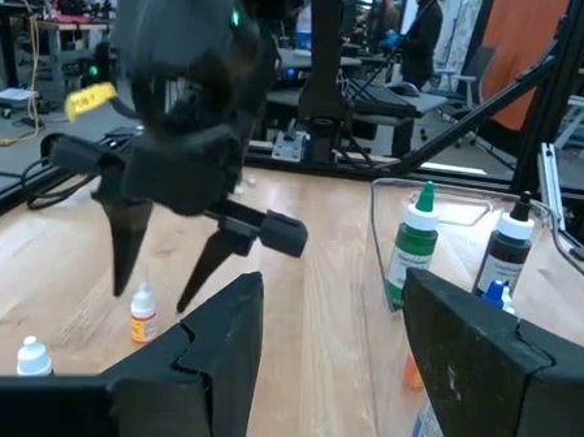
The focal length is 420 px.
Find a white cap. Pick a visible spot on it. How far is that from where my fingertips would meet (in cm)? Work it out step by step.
Where the fingertips would meet: at (329, 280), depth ≈ 11.0 cm
White cap: at (145, 295), depth ≈ 32.3 cm
Forward = object depth − fingertip depth = 32.3 − 11.0 = 21.3 cm
Right of the fingertips ≈ -12.2 cm
Down from the fingertips ≈ 4.9 cm
Total distance = √(forward² + right² + down²) = √(21.3² + (-12.2)² + 4.9²) = 25.0 cm
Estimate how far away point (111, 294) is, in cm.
37.9
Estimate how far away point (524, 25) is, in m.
3.323
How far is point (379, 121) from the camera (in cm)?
102.3
